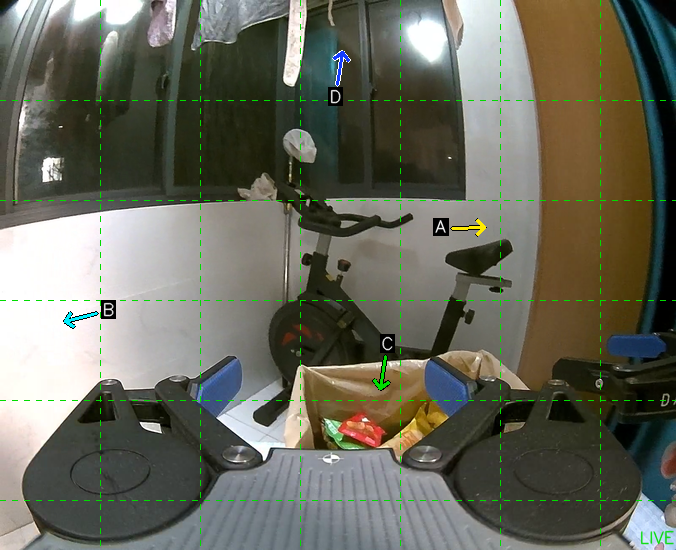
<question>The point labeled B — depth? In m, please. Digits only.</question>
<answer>0.711</answer>
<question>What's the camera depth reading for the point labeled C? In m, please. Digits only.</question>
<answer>0.430</answer>
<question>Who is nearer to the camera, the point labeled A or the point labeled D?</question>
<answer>point labeled A</answer>
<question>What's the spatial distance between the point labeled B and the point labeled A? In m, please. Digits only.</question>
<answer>1.556</answer>
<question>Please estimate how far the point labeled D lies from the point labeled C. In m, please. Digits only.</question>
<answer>1.761</answer>
